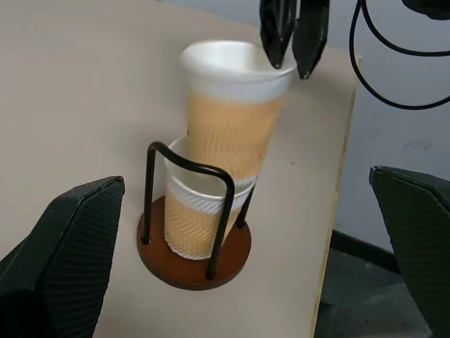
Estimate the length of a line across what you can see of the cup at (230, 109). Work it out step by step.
Physical size ≈ 6.2 cm
Edge pixels: (188, 95), (274, 125)
Size in the image = sqrt((274 - 188)^2 + (125 - 95)^2) = 91 px
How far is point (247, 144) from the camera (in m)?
0.250
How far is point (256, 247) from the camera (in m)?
0.333
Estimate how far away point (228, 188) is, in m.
0.244
